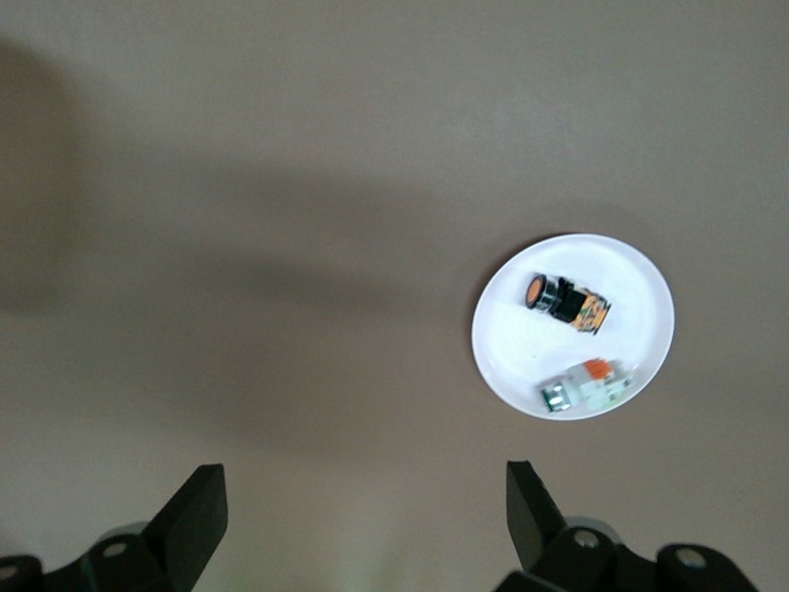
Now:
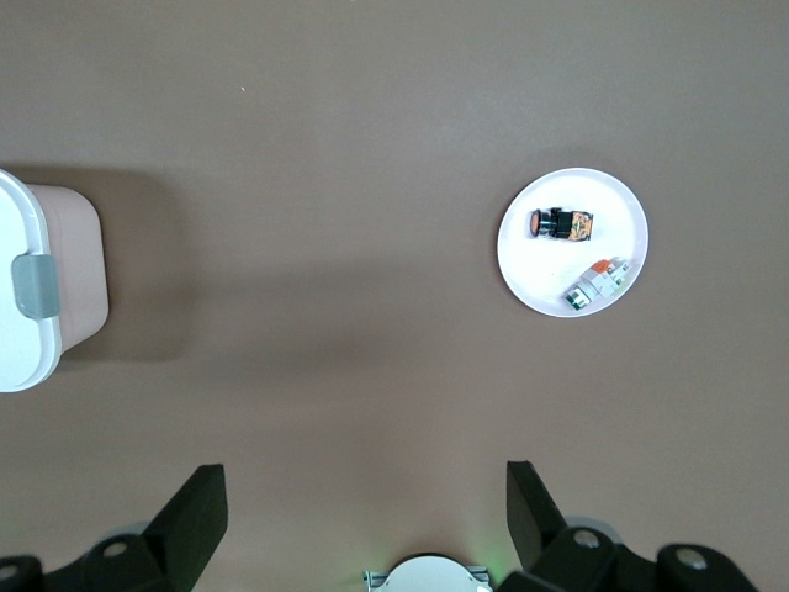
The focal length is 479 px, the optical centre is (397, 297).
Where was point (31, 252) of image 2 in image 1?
out of view
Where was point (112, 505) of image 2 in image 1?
out of view
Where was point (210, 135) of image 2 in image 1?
[136, 30]
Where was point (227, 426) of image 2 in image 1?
[77, 411]
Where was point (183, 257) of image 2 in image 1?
[63, 185]
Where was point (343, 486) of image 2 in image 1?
hidden
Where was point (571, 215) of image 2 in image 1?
[584, 297]
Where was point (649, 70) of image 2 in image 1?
[750, 141]
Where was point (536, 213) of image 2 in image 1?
[540, 279]
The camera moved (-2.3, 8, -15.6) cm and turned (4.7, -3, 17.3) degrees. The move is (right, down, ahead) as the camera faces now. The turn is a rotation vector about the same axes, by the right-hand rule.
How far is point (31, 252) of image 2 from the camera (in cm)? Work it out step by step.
Match in image 1: out of view, so can't triangulate
Estimated depth ≈ 47.5 cm
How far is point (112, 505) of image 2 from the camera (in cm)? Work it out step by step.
Match in image 1: out of view, so can't triangulate
Estimated depth ≈ 71.3 cm
